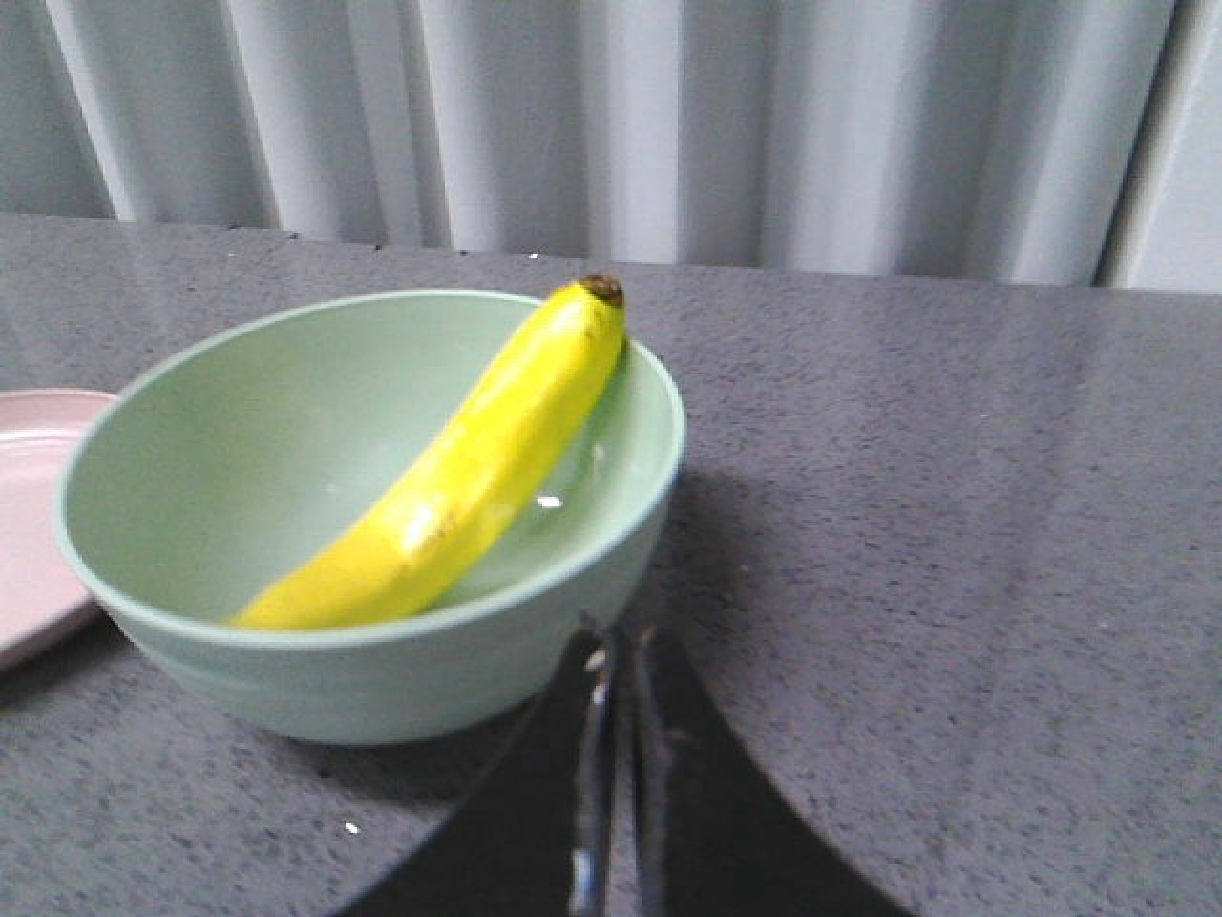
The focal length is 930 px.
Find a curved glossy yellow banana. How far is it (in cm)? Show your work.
Location: (461, 495)
Opposite edges: (424, 452), (503, 530)
Size in the image = √((503 − 424)² + (530 − 452)²) = 111 px
Physical size ≈ 4.1 cm
Depth = focal length × physical size ÷ size in the image = 930 × 4.1 ÷ 111 = 34.4 cm
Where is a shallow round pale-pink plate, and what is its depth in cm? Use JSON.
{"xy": [44, 421], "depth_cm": 45.5}
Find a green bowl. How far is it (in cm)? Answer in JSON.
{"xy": [252, 444], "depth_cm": 36.6}
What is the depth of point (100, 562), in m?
0.276
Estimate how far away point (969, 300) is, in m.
0.574
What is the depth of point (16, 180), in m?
0.752
